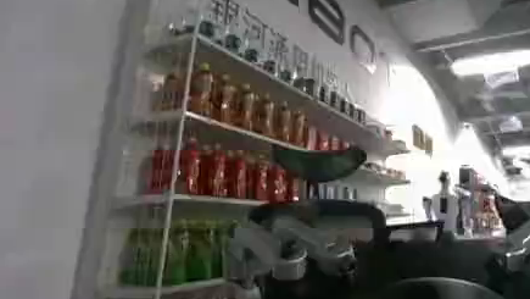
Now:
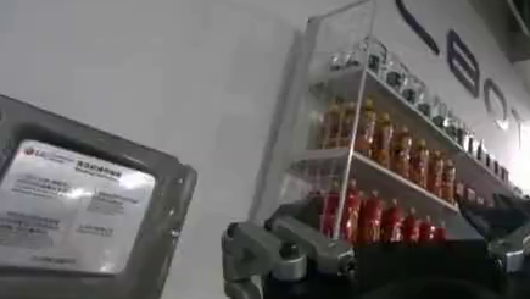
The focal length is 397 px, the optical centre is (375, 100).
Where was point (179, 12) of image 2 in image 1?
out of view
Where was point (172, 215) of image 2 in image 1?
out of view
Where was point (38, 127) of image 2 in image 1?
out of view
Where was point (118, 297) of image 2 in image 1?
out of view
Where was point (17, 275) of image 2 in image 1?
out of view
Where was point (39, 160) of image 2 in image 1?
out of view
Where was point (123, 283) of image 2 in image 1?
out of view
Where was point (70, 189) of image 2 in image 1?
out of view
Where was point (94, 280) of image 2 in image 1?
out of view
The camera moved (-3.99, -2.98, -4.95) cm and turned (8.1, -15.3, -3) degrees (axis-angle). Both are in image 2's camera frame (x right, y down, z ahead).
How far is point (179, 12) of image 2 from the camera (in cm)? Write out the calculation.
In image 1: out of view, so can't triangulate
Depth by eye ~ 83.1 cm
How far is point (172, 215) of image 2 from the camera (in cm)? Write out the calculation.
In image 1: out of view, so can't triangulate
Depth by eye ~ 30.8 cm
